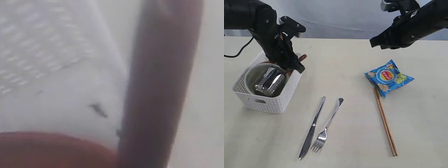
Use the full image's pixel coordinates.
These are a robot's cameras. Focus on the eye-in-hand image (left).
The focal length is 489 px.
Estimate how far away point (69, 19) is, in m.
0.17
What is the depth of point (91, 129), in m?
0.22
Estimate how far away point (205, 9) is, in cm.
22.0
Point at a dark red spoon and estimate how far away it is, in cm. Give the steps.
Position in the image: (146, 140)
Edge pixels: (122, 132), (174, 142)
Apparent span = sqrt((174 - 122)**2 + (142 - 132)**2) = 53 px
Physical span ~ 2.4 cm
Depth = focal length * physical span / apparent span = 489 * 2.4 / 53 = 22.1 cm
